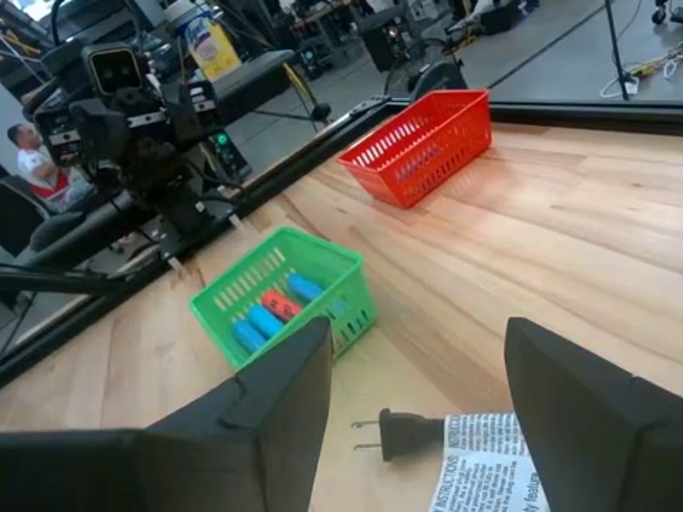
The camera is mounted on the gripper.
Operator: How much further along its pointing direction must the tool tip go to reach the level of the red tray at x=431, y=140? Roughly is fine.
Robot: 37 cm
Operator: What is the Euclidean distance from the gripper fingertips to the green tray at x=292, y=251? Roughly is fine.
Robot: 34 cm
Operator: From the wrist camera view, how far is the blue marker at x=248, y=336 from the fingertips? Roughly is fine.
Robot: 31 cm
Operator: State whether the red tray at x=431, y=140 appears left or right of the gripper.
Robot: right
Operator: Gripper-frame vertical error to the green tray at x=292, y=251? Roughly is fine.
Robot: down: 9 cm
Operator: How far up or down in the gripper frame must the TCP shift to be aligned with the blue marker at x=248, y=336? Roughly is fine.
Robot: down: 14 cm
